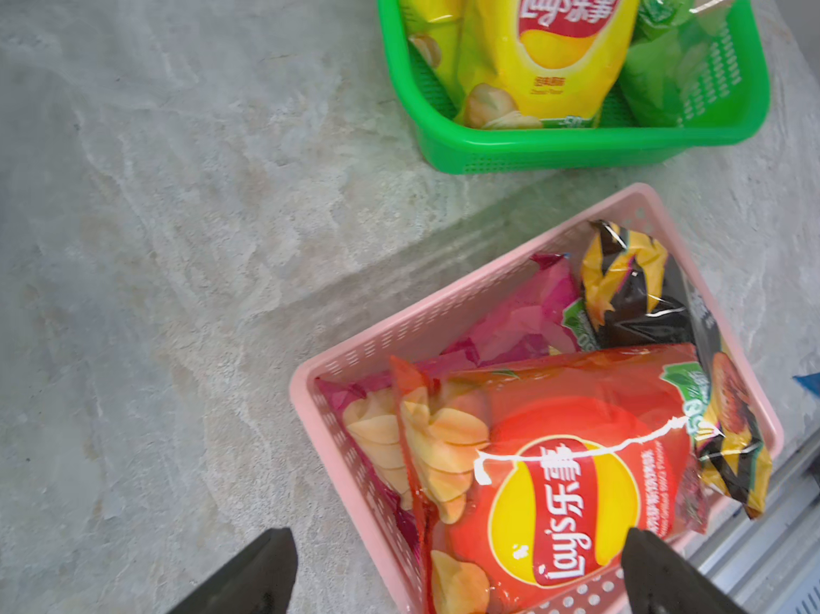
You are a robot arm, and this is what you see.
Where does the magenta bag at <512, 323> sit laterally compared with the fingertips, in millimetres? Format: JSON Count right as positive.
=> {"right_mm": 37}
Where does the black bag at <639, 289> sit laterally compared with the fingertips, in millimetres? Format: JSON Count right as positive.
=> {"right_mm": 121}
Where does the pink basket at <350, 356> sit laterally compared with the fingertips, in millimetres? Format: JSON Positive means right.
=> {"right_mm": -79}
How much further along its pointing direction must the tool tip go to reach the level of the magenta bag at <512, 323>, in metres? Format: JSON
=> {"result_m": 0.179}
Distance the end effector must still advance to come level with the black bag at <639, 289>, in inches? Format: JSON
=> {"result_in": 6.7}
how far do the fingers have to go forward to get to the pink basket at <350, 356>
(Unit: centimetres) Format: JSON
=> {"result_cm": 16.0}
